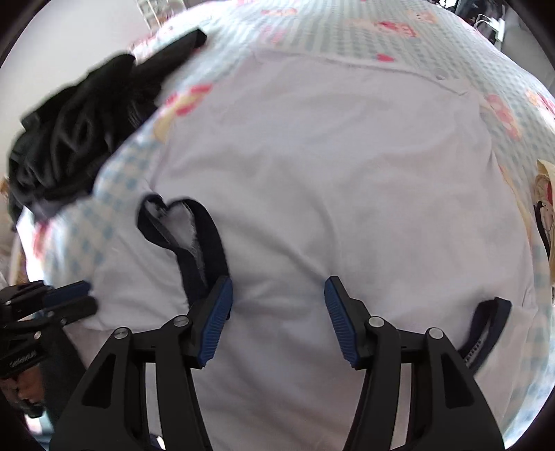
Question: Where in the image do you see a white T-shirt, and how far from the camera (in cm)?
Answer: (330,180), 15 cm

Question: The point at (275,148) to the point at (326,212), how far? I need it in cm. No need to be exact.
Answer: 7

